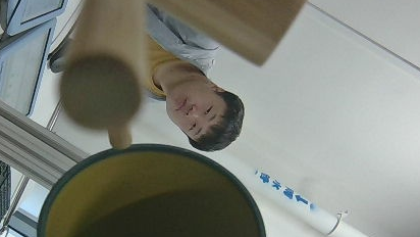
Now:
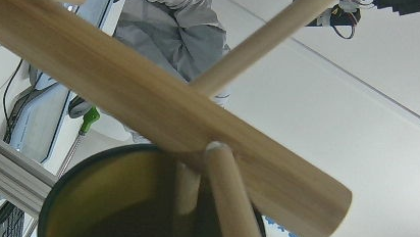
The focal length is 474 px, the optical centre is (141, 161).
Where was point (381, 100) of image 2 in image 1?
[376, 52]
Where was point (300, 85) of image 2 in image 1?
[293, 39]
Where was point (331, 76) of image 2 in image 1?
[325, 28]
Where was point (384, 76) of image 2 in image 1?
[379, 26]
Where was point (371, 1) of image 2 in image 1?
out of view
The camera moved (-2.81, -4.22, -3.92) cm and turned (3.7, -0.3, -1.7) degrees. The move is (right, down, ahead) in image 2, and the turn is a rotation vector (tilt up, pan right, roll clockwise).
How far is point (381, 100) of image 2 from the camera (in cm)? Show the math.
In image 1: (376, 52)
Lens distortion: small
With the camera's turn undone = (376, 52) rotated by (-3.7, 0.3, 1.7) degrees = (379, 91)
Parallax in y = 91 - 100 = -9 px, too small to triangulate
Estimated depth ≈ 233.2 cm
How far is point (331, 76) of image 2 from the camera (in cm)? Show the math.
In image 1: (325, 28)
Lens distortion: small
With the camera's turn undone = (325, 28) rotated by (-3.7, 0.3, 1.7) degrees = (328, 66)
Parallax in y = 66 - 76 = -10 px
Pixels from centre = 66 - 161 = -95 px
Depth = (focal length × move down - pixels from centre × move ahead) / parallax = (474 × (-4.22) - (-95) × (-3.92)) / (-10) = (-2000.28 - 372.4) / (-10) = -2372.68 / (-10) = 237.3 cm
